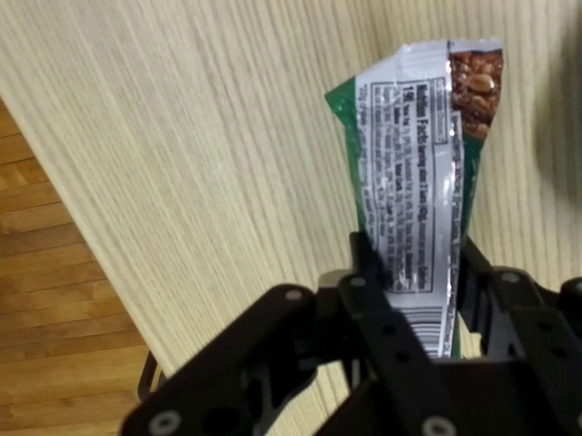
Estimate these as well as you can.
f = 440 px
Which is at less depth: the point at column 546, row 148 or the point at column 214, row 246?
Going with the point at column 546, row 148.
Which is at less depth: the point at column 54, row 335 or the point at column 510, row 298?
Going with the point at column 510, row 298.
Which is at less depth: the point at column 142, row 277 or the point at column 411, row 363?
Going with the point at column 411, row 363.
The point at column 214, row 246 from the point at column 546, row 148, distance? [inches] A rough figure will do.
The distance is about 7 inches.
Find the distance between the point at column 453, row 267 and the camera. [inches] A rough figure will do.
About 6 inches.
